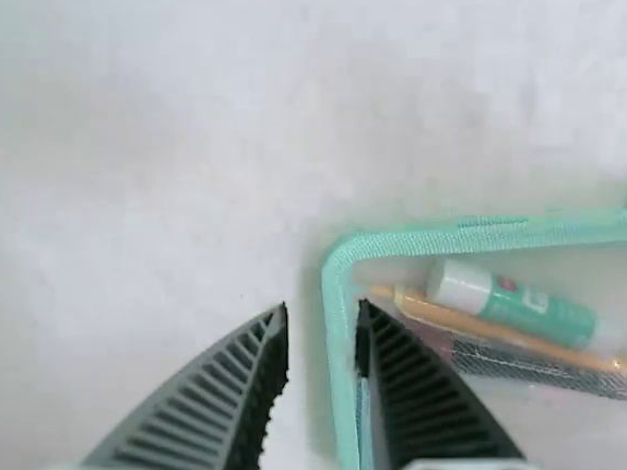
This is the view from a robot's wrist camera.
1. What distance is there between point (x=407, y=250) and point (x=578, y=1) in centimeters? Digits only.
11.8
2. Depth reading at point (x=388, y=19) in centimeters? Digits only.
19.4
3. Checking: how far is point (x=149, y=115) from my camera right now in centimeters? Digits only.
20.6
